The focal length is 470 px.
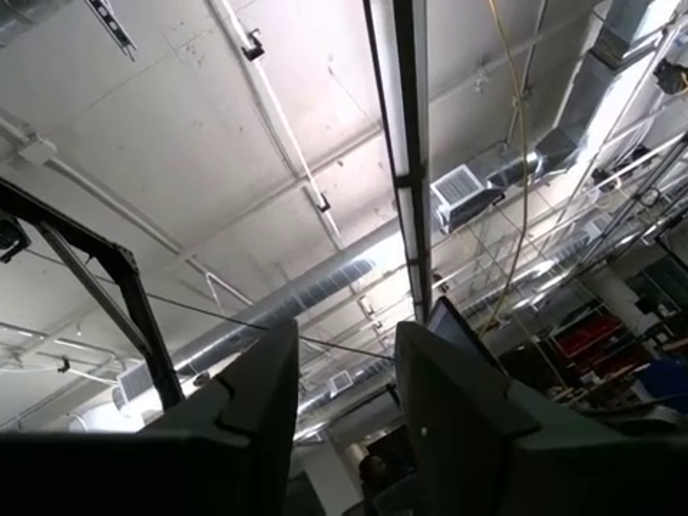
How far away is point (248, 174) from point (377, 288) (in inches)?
105.86

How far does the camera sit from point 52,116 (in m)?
2.077

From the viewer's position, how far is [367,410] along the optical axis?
5808 mm

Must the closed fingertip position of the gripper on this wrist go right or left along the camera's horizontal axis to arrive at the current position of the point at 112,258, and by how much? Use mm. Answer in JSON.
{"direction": "left", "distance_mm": 470}

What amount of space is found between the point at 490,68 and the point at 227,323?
2953 millimetres

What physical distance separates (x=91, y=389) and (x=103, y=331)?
910mm

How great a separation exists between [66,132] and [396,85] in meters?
1.602

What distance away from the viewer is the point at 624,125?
4.913 m

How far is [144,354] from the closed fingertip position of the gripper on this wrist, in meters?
0.852

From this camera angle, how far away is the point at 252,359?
0.082 m

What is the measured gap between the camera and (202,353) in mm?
4094

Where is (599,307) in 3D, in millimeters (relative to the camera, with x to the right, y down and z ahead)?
(3242, 633, 6219)

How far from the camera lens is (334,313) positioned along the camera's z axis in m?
5.257

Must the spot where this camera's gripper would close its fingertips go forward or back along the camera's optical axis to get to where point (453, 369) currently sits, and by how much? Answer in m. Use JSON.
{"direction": "back", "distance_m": 0.028}

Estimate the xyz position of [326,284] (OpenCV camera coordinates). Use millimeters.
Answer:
(-174, 242, 4260)

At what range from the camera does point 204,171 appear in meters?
2.858

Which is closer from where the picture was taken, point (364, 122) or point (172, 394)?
point (172, 394)

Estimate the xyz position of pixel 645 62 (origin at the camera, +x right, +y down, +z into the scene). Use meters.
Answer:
(2.395, -1.562, 3.926)

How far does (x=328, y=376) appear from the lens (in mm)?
6020

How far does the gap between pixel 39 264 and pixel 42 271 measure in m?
0.070

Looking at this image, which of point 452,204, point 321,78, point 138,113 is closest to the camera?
point 138,113

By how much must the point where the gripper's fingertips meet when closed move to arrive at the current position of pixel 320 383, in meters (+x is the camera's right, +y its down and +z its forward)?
(-0.319, 1.592, 5.881)

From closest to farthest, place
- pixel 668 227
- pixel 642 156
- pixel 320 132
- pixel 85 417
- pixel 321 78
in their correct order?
pixel 321 78, pixel 320 132, pixel 85 417, pixel 642 156, pixel 668 227

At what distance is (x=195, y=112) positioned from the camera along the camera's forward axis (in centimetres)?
248.0

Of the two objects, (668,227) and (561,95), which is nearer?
(561,95)

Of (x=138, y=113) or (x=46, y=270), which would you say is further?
(x=46, y=270)

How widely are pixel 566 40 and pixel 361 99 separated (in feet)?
5.768
